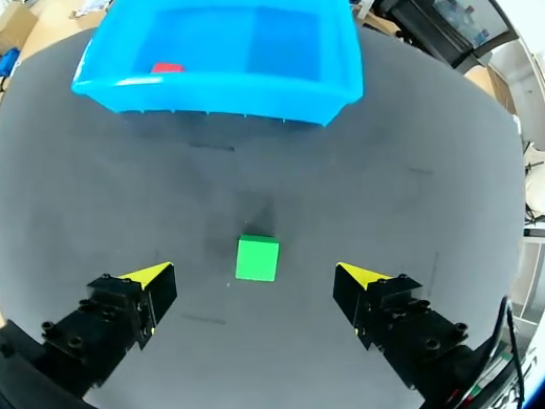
What's the z-distance of the red cube @ (167, 67) from the camera?
a: 3.0 in
b: 5.9 in
-> b
Compare the depth of pixel (309, 284) and pixel (264, 279). Which is farther?
a: pixel (264, 279)
b: pixel (309, 284)
-> b
Is distance camera to the green cube @ (257, 258) smaller than 3.3 in?
a: Yes
b: No
-> b
Does pixel (208, 324) lie farther from the camera than the blue plastic box @ (216, 100)?
a: Yes
b: No
-> a
Tell me whether pixel (154, 76) is closer to the camera than pixel (107, 245).
a: Yes
b: No
-> a
